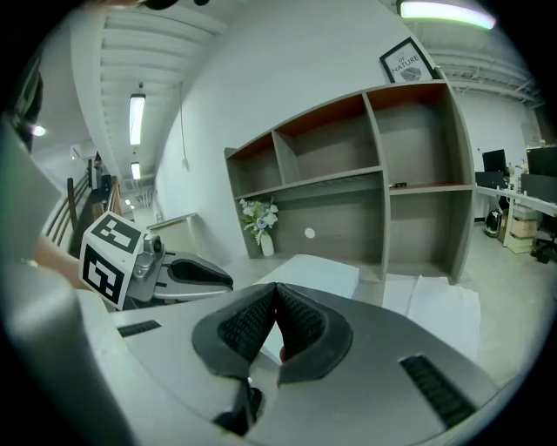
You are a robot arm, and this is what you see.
Which lies at a shorter distance from the camera: the spot at 385,148 or the spot at 278,294?

The spot at 278,294 is nearer the lens.

Of the spot at 366,248 and the spot at 373,132, which sits deeper in the scene?

The more distant is the spot at 366,248.

Is the spot at 289,254 farther from the camera than the spot at 259,299, or is it the other way around?

the spot at 289,254

